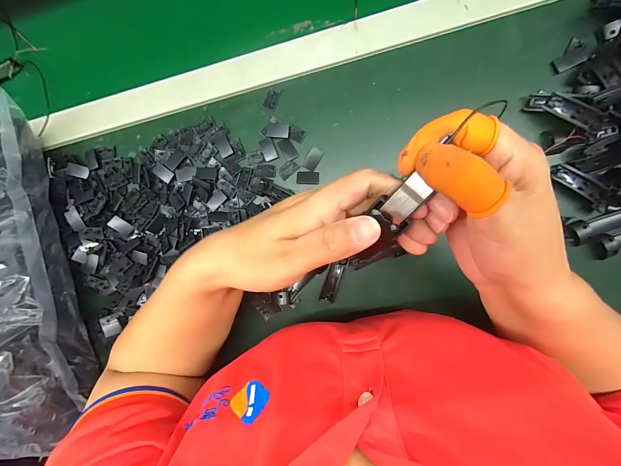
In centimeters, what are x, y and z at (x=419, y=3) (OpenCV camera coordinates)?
(12.0, -25.1, 31.4)

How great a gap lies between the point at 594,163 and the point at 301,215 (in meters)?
0.33

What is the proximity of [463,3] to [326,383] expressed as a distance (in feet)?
1.31

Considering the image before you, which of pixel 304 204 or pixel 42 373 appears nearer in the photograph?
pixel 304 204

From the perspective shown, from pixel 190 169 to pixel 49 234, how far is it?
182mm

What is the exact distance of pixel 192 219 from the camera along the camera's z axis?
1.148 ft

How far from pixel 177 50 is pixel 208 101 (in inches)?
11.00

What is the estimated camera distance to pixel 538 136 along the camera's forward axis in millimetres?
312

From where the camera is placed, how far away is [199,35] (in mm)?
547

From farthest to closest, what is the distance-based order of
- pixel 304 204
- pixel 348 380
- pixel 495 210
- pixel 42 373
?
pixel 42 373, pixel 348 380, pixel 304 204, pixel 495 210

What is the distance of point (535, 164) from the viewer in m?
0.15

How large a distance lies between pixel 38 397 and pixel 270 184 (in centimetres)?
32.7

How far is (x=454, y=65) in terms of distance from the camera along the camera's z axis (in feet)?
1.04

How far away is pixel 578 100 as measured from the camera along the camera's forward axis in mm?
275

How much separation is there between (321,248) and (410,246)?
71 millimetres

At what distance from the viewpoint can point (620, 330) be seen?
21.1cm

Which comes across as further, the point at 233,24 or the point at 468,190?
the point at 233,24

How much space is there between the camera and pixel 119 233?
14.00 inches

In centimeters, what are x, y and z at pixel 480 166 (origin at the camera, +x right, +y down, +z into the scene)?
(8.2, -3.2, 14.0)

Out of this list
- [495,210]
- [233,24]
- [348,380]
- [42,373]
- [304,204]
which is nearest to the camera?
[495,210]

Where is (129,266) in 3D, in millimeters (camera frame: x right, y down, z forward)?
(-221, 41, 352)

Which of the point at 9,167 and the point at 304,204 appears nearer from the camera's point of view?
the point at 304,204

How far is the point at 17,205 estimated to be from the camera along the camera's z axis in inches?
12.24
